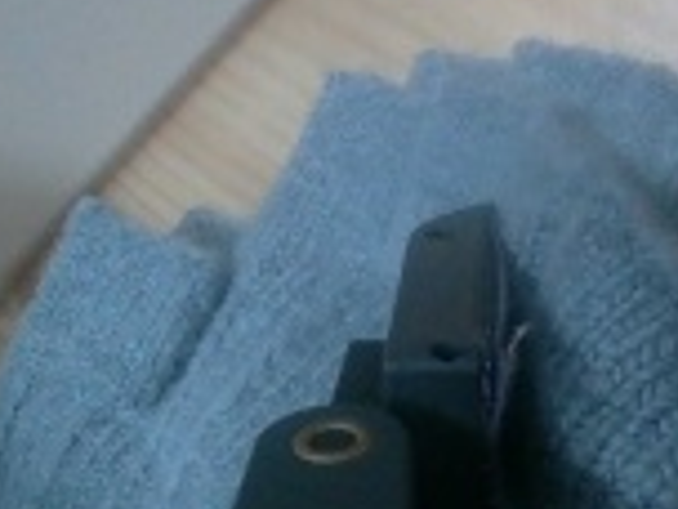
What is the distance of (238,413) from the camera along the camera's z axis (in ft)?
0.396

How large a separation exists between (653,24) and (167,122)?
119mm

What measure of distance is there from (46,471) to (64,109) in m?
0.104

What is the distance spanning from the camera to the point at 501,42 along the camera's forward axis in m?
0.213

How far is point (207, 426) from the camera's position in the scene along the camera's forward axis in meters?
0.125

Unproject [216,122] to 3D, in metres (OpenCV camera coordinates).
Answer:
(-0.028, -0.032, 0.240)

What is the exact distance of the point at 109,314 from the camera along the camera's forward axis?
149mm

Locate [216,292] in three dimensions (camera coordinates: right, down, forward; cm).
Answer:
(-1.6, 0.5, 13.6)

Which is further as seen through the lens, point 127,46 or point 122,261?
point 127,46

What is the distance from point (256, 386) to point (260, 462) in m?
0.051

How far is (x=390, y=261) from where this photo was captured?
0.380 ft

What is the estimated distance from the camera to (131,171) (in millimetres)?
245

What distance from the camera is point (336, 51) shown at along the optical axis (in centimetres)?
23.3

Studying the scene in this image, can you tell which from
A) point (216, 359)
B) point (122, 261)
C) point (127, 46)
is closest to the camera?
point (216, 359)

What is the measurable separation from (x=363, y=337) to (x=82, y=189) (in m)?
0.147

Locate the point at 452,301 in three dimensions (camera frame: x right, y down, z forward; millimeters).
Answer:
(10, 4, 84)

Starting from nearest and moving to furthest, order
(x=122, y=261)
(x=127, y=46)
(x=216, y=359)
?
(x=216, y=359) → (x=122, y=261) → (x=127, y=46)

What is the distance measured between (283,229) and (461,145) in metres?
0.031

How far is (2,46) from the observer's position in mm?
211

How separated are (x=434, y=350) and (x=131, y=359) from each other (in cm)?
7.4

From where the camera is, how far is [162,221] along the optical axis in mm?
234
